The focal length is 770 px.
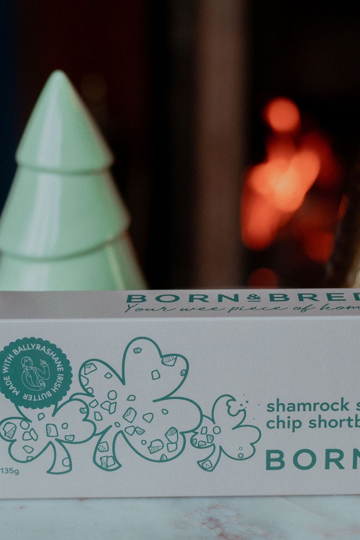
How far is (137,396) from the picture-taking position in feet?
1.48

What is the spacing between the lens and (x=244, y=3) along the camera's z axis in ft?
5.73

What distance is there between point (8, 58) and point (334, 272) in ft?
3.94

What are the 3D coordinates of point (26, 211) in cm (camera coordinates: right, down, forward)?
(-11, -4, 57)

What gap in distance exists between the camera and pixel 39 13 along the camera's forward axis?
1557mm

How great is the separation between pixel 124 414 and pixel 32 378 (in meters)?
0.06

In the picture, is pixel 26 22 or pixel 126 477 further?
pixel 26 22

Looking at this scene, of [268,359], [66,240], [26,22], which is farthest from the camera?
[26,22]

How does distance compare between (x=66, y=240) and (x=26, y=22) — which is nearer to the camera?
(x=66, y=240)

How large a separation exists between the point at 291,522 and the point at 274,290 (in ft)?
0.47

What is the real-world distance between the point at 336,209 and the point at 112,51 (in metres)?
0.77

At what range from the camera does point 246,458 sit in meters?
0.46

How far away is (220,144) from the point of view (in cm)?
180

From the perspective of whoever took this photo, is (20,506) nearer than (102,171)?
Yes

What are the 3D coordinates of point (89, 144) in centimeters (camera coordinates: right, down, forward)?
(-7, -9, 57)

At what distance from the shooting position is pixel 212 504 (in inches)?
18.2

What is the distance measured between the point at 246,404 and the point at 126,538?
97mm

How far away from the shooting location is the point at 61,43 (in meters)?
1.58

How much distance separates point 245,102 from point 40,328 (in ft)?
4.81

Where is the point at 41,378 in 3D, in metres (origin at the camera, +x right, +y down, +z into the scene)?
(-0.08, 0.06, 0.45)

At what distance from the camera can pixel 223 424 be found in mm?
453

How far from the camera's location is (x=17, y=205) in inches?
22.6

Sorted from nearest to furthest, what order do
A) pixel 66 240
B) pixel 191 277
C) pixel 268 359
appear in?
1. pixel 268 359
2. pixel 66 240
3. pixel 191 277
